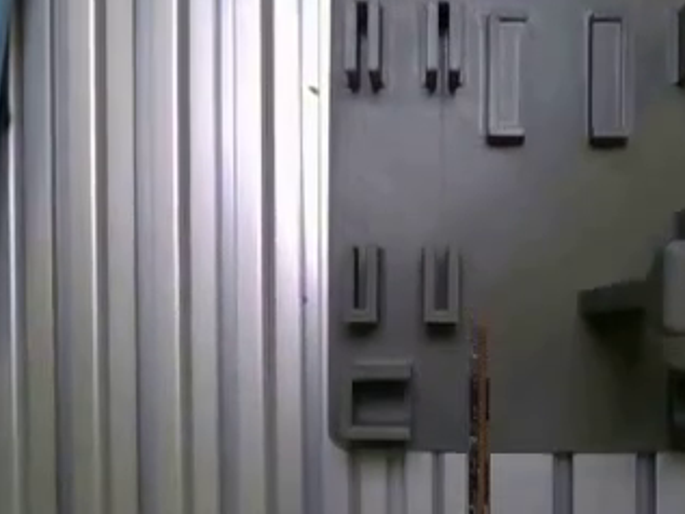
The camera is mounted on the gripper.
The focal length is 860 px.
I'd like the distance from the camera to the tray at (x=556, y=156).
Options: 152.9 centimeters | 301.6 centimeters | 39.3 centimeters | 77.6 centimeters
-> 39.3 centimeters
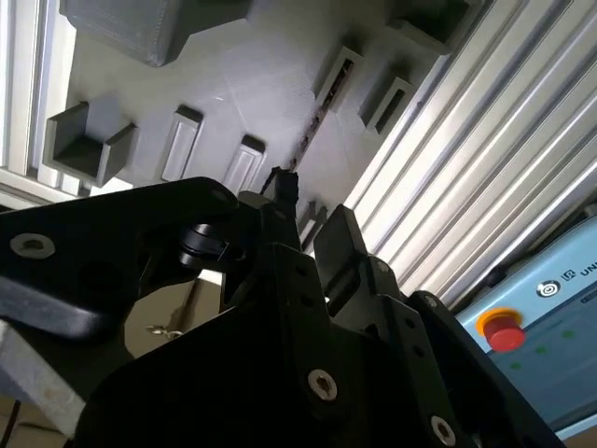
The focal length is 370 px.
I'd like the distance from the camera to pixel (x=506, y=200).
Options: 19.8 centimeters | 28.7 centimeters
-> 28.7 centimeters
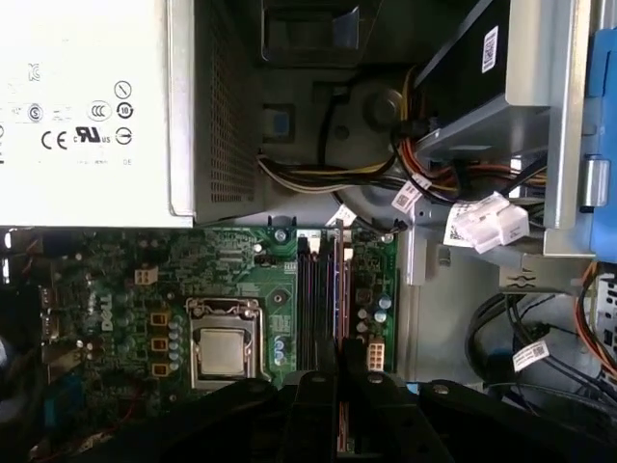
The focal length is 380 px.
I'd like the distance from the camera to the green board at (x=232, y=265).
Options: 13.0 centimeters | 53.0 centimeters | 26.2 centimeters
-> 26.2 centimeters
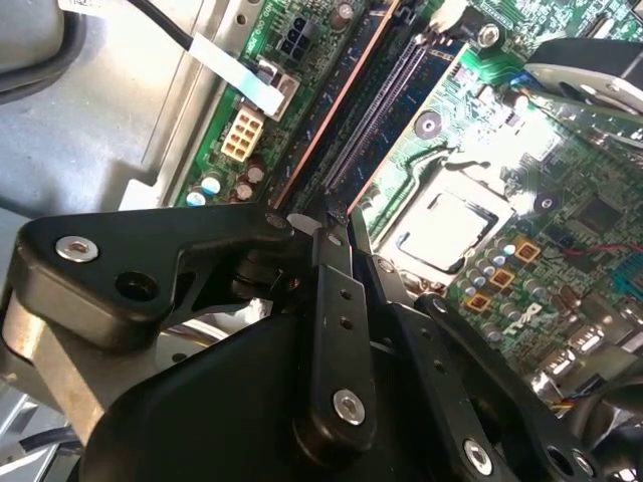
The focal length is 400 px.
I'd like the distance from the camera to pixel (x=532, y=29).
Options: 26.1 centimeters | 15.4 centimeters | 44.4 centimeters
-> 15.4 centimeters
